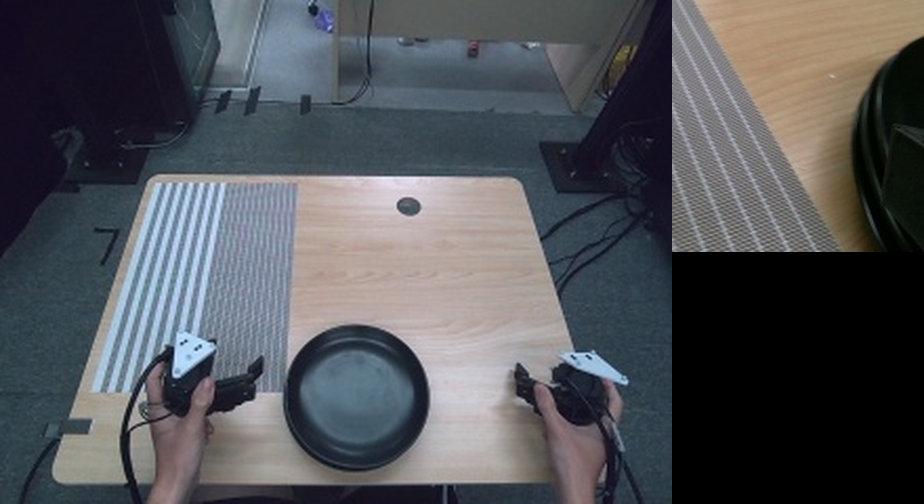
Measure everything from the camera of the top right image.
Kindly provide the distance between the point at x=882, y=13 and the point at x=672, y=231. Use cm.
Answer:
As the crow flies, the point at x=882, y=13 to the point at x=672, y=231 is 26.4 cm.
Kindly provide the distance between the point at x=853, y=111 and the point at x=895, y=182. Use cm.
Answer:
A straight line from the point at x=853, y=111 to the point at x=895, y=182 would be 14.7 cm long.
Determine the additional camera distance of the point at x=674, y=42 over the point at x=866, y=202. Use cm.
Answer:
Relative to the point at x=866, y=202, the point at x=674, y=42 is further back by 6.0 cm.
